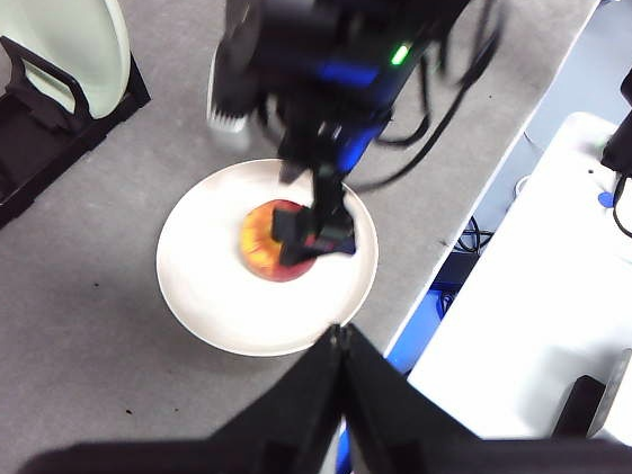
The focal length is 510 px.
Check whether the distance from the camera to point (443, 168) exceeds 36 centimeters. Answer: Yes.
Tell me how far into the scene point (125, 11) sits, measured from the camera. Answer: 64.3 centimeters.
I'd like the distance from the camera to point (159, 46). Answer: 61.7 centimeters.
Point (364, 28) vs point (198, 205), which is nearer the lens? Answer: Point (364, 28).
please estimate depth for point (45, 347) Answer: 45.8 centimeters.
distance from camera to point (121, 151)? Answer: 55.1 centimeters.
